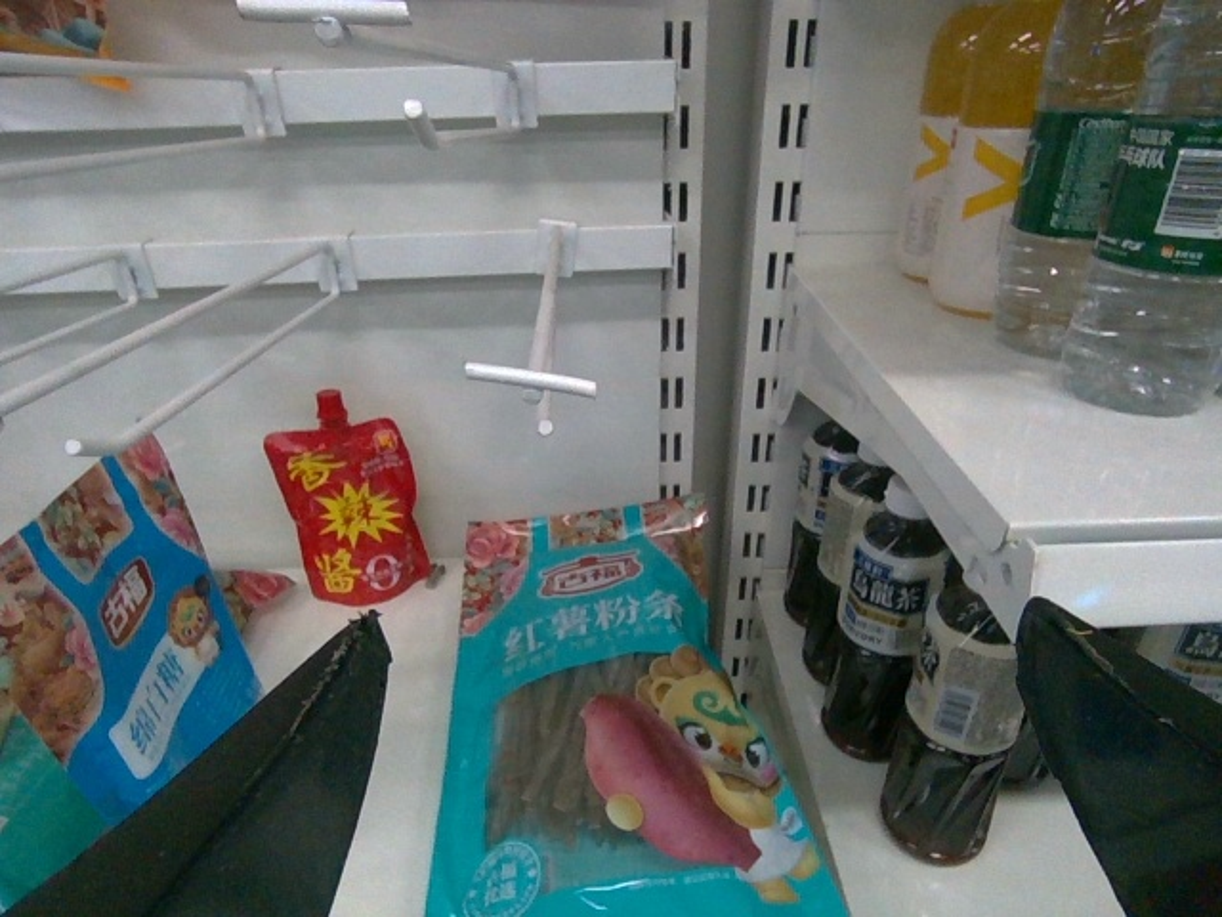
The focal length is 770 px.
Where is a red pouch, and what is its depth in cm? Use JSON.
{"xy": [348, 501], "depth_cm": 56.7}
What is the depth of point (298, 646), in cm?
56.2
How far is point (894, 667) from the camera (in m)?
0.486
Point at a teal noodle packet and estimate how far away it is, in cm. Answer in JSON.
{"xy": [631, 747], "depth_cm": 41.6}
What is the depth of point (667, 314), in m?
0.581
